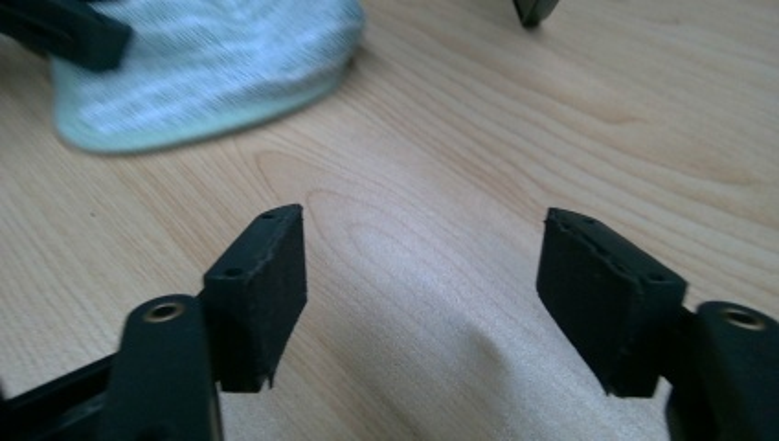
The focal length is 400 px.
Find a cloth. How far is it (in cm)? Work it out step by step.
Location: (203, 63)
Edges: (54, 76), (338, 76)
Size in pixels = 338 − 54 = 284 px
True size ≈ 11.7 cm
Distance = focal length × true size / size in pixels = 400 × 11.7 / 284 = 16.5 cm
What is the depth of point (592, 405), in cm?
11.2
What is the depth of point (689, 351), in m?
0.062
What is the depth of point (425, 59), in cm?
19.8
